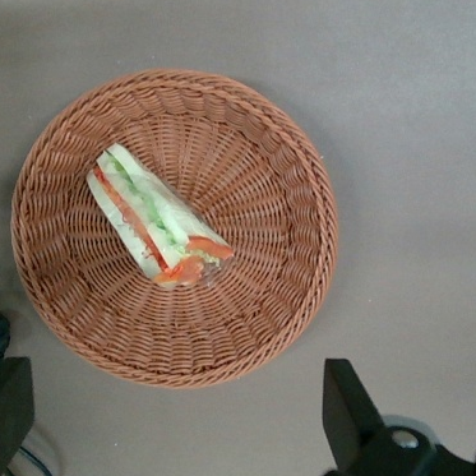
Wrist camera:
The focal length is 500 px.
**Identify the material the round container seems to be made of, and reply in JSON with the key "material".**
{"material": "wicker"}

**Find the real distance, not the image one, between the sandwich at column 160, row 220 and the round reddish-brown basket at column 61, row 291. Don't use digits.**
fifteen centimetres

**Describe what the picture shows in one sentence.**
A wrapped sandwich lies in a round reddish-brown wicker basket on a plain grey surface, with black gripper parts at the lower edges of the view.

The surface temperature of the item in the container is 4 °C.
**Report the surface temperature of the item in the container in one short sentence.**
The item's surface temperature is 4 °C.

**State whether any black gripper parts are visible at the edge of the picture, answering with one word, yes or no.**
Yes

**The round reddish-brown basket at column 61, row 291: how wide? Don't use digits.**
twenty-nine centimetres

